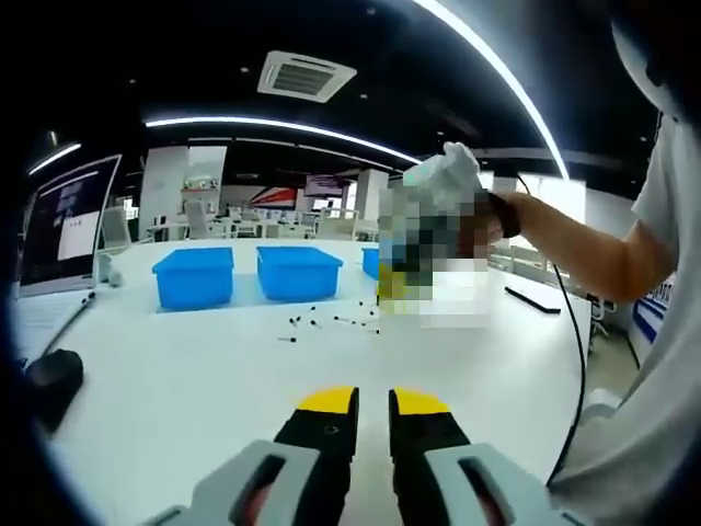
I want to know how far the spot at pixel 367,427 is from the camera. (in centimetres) 12.5 cm.
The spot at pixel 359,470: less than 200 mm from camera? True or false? True.
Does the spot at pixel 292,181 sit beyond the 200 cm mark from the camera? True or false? True.
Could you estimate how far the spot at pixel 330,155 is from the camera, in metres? 4.773 m.
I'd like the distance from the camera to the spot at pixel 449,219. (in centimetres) 22.8 cm.
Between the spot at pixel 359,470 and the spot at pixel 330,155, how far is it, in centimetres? 571.2 cm.
